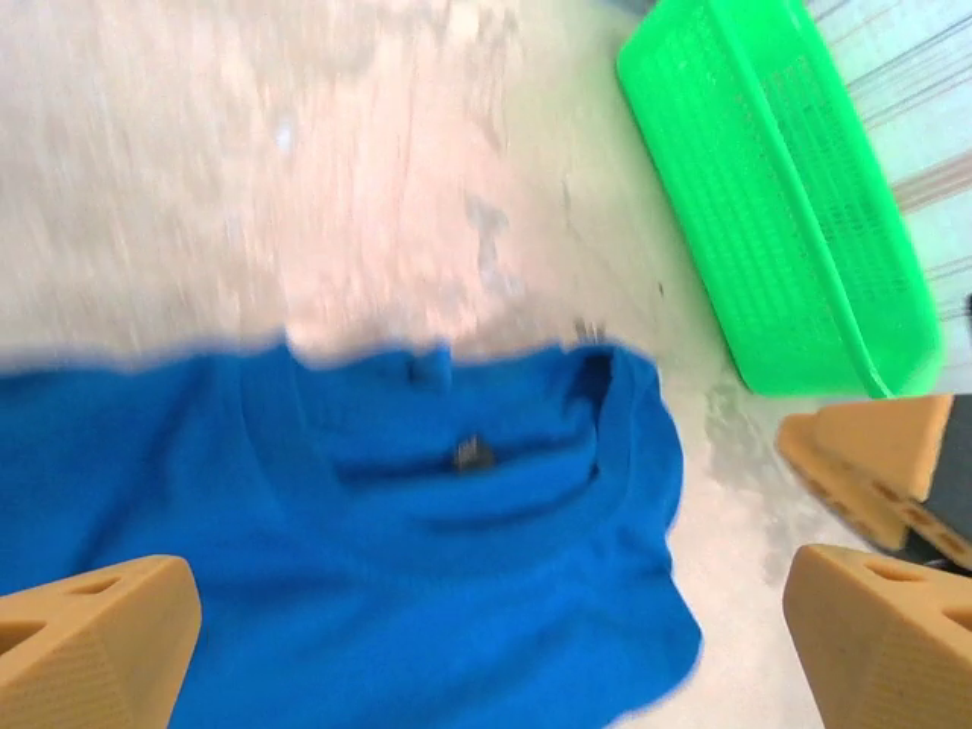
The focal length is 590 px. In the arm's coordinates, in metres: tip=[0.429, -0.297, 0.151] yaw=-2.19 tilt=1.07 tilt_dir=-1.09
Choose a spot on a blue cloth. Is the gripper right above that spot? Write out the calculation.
Blue cloth: at (386, 585)
Where the gripper would land: (248, 601)
Gap right in the picture ~ 0.041 m
Gap up in the picture ~ 0.007 m
Picture right, in the arm's axes = (cos(yaw), sin(yaw)) = (cos(-2.19), sin(-2.19)) = (-0.580, -0.814)
Picture up, in the arm's axes = (-sin(yaw), cos(yaw)) = (0.814, -0.580)
Move = gap right * picture right + gap up * picture up = 0.041 * (-0.580, -0.814) + 0.007 * (0.814, -0.580) = (-0.018, -0.037) m
New position = tip + move = (0.429, -0.297) + (-0.018, -0.037) = (0.411, -0.334) m
Distance to move = sqrt((-0.018)**2 + (-0.037)**2) = 0.041 m
Lined up (within 0.02 m)? 0.041 >= 0.02, so no
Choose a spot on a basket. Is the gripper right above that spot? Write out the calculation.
Basket: at (775, 183)
Where the gripper would land: (248, 601)
Gap right in the picture ~ 0.272 m
Gap up in the picture ~ 0.263 m
Picture right, in the arm's axes = (cos(yaw), sin(yaw)) = (cos(-2.19), sin(-2.19)) = (-0.580, -0.814)
Picture up, in the arm's axes = (-sin(yaw), cos(yaw)) = (0.814, -0.580)
Move = gap right * picture right + gap up * picture up = 0.272 * (-0.580, -0.814) + 0.263 * (0.814, -0.580) = (0.056, -0.374) m
New position = tip + move = (0.429, -0.297) + (0.056, -0.374) = (0.485, -0.671) m
Distance to move = sqrt(0.056**2 + (-0.374)**2) = 0.378 m
Lined up (within 0.02 m)? 0.378 >= 0.02, so no
